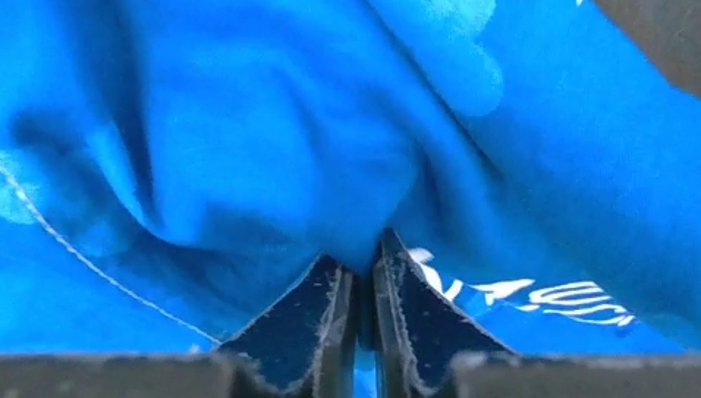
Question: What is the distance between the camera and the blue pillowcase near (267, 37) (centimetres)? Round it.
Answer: 12 centimetres

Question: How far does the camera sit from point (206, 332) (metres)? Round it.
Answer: 0.15 metres

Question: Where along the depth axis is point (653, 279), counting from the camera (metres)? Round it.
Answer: 0.14 metres

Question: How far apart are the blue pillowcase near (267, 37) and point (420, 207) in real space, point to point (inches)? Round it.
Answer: 2 inches

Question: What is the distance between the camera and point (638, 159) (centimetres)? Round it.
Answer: 13 centimetres

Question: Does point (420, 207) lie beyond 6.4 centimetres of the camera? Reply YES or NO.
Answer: YES

